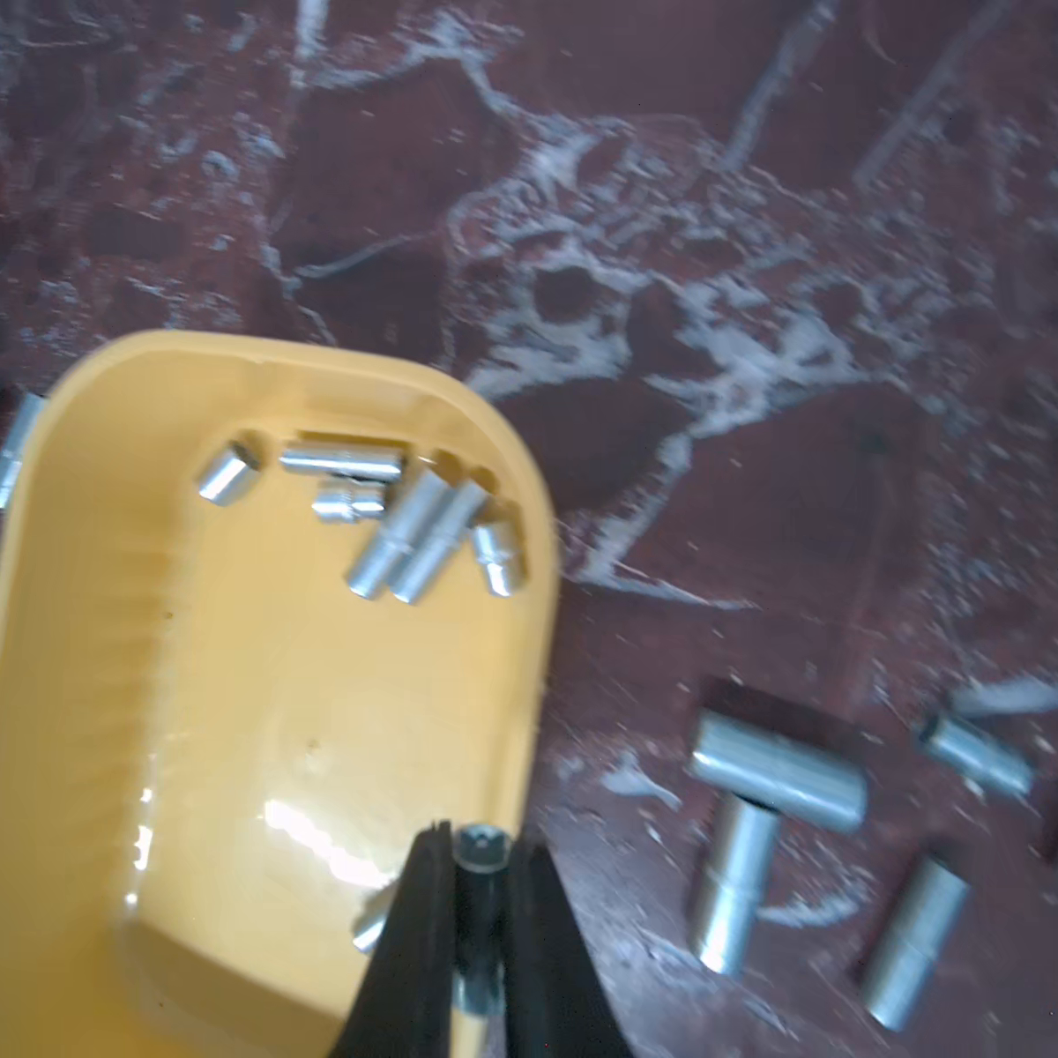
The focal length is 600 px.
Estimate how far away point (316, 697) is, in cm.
22.2
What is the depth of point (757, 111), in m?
0.201
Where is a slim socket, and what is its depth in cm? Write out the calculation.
Location: (762, 765)
Opposite edges: (768, 806), (791, 740)
Apparent span = sqrt((791 - 768)**2 + (806 - 740)**2) = 70 px
Actual span ~ 1.9 cm
Distance from the camera = focal length * actual span / apparent span = 600 * 1.9 / 70 = 16.3 cm
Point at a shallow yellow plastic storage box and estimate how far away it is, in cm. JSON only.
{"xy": [227, 733], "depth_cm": 22.9}
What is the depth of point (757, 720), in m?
0.194
